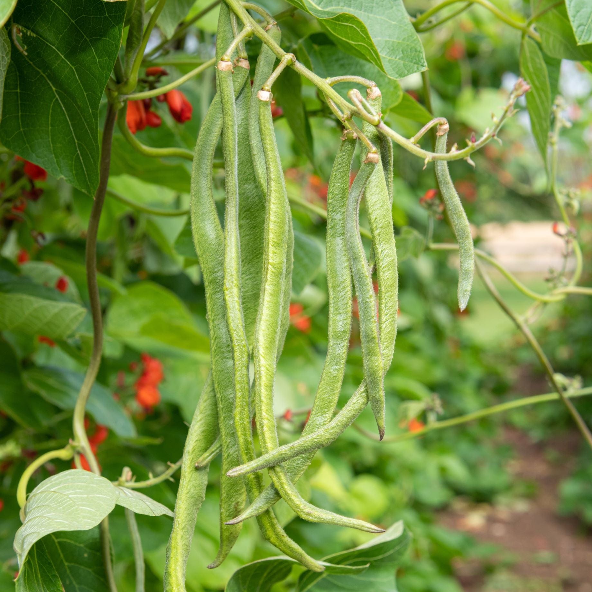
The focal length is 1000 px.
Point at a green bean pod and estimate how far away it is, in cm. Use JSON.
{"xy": [215, 290], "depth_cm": 43.1}
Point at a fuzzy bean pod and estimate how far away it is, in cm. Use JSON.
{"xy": [336, 319], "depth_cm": 41.7}
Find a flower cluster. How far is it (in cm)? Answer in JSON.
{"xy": [144, 106], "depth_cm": 59.5}
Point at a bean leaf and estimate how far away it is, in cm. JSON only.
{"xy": [537, 93], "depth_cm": 60.0}
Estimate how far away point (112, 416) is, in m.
0.673
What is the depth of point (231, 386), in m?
0.424
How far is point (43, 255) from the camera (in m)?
0.847
